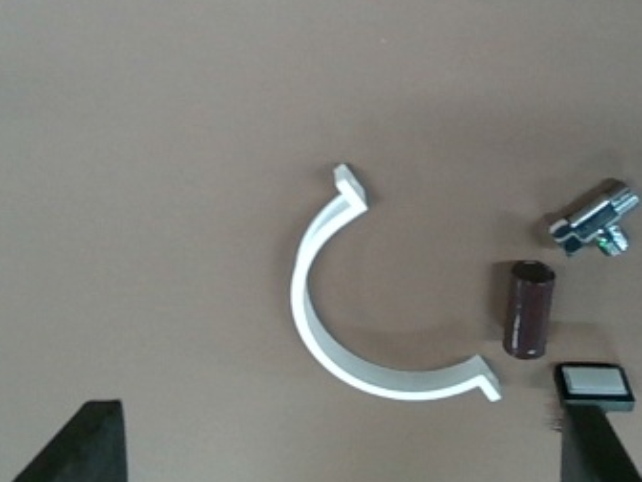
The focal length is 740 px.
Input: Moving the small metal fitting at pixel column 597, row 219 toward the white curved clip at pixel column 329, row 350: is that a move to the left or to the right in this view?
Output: Left
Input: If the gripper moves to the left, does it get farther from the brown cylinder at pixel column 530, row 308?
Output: Yes
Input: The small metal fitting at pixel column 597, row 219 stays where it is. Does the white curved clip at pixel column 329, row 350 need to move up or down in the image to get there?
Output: Up
